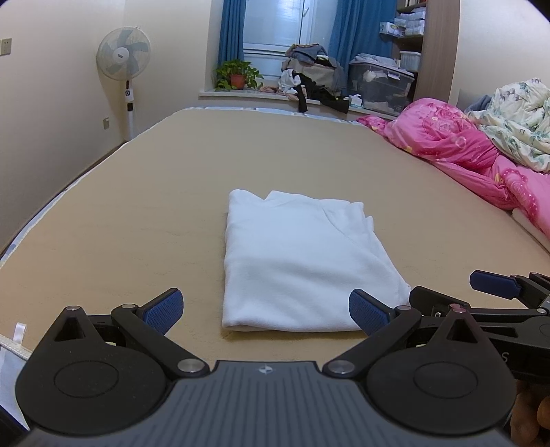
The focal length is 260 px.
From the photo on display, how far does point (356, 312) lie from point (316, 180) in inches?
21.79

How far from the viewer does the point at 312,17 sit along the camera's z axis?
205.5 cm

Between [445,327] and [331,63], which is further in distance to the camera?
[331,63]

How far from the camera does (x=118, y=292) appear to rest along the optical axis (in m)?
0.281

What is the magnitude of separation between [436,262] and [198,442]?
1.614ft

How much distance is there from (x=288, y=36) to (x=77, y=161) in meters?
2.399

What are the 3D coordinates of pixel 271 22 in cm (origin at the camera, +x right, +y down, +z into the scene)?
(2.9, -223.8, 210.5)

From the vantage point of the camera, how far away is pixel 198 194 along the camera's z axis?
1.693 feet

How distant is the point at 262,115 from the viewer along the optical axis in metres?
1.344

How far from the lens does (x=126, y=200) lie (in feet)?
1.536

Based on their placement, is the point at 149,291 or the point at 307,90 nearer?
the point at 149,291

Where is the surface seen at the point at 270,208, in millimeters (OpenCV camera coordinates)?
(2, -31, 393)

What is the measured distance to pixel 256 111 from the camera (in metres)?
1.431

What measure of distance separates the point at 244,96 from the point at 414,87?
5.283ft

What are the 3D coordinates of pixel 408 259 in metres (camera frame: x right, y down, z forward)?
(0.248, 0.053, 0.403)

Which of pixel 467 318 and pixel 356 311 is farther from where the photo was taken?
pixel 356 311

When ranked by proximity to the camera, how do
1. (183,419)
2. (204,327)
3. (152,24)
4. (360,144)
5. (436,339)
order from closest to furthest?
(183,419) < (436,339) < (204,327) < (360,144) < (152,24)

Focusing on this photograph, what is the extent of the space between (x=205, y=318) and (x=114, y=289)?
130 millimetres

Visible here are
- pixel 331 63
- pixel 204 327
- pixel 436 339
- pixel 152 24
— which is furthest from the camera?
pixel 331 63

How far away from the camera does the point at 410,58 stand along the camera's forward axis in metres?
1.867

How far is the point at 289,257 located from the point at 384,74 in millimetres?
2297

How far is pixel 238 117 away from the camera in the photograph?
121.5 centimetres

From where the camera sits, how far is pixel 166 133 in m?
0.902
